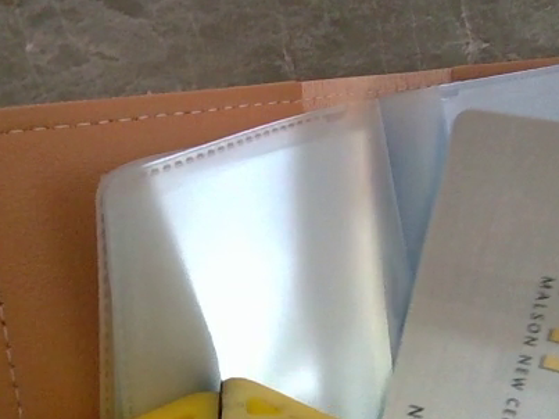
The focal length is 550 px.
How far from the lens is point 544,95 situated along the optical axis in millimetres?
126

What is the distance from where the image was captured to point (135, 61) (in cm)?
8.9

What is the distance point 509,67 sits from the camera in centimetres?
13.7

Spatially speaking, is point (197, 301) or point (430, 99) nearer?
point (197, 301)

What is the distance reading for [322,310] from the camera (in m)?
0.102

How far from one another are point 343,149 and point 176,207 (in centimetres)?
3.7

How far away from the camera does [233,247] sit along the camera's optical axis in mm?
90

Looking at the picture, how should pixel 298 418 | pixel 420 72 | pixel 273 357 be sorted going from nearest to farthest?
pixel 298 418
pixel 273 357
pixel 420 72

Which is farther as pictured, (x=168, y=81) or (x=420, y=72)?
(x=420, y=72)

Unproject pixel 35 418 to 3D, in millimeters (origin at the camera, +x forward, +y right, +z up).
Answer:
(75, -35, -30)

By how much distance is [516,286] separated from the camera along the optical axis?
10.3cm

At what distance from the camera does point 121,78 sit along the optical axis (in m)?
0.088

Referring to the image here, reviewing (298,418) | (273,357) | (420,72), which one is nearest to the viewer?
(298,418)

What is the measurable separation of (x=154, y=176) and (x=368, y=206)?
0.046 metres

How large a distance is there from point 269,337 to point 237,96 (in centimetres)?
4.3

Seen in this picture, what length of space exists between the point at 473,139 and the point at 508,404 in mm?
49

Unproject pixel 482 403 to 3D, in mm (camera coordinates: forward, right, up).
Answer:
(105, 37, -36)

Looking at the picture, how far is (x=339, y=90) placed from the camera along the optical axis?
108 millimetres

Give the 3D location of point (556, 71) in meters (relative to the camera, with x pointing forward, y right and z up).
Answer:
(0.128, 0.061, 0.031)

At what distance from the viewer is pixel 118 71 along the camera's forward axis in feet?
0.289

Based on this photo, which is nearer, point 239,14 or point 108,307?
point 108,307

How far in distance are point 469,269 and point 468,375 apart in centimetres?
2.0

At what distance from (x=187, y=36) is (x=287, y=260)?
43 mm
